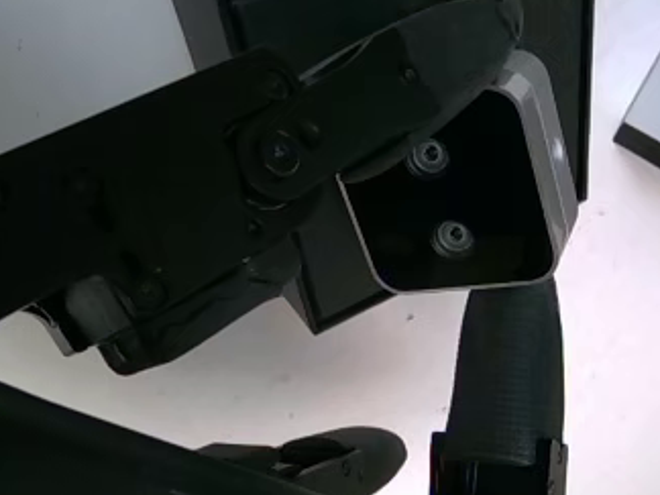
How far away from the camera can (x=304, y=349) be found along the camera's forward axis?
0.820ft

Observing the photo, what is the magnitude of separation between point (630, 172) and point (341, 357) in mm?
121

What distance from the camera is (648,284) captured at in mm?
316

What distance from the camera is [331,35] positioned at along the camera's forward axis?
0.526 feet

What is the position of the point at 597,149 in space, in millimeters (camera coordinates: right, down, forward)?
(90, -33, 268)

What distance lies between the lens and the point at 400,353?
0.270m

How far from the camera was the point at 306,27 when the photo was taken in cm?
15.7

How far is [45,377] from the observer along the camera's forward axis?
0.704 ft

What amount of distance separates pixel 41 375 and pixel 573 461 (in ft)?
0.828

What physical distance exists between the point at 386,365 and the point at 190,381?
2.70 inches

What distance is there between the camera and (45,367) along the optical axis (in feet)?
0.698

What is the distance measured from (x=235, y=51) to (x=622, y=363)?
0.249m

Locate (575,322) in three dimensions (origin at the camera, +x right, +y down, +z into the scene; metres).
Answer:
(0.096, 0.030, 0.307)

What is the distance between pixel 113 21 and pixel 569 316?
0.199m

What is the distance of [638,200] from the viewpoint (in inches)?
11.33

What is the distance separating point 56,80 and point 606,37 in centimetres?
16.2

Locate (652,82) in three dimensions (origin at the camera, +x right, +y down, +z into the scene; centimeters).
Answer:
(10.6, -5.4, 26.3)

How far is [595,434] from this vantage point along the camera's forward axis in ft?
1.180
